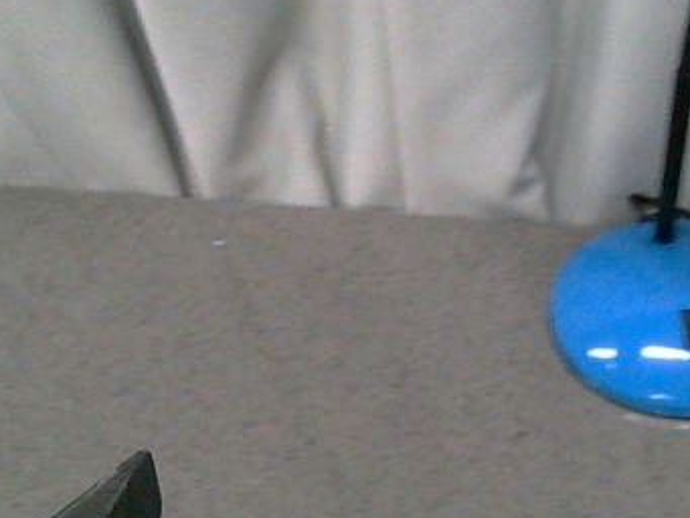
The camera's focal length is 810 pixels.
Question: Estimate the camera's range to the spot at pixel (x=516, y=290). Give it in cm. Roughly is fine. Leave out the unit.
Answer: 49

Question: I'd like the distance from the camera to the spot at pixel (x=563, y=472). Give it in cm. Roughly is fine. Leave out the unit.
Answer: 40

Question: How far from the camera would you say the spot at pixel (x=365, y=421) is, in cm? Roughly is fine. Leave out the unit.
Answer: 44

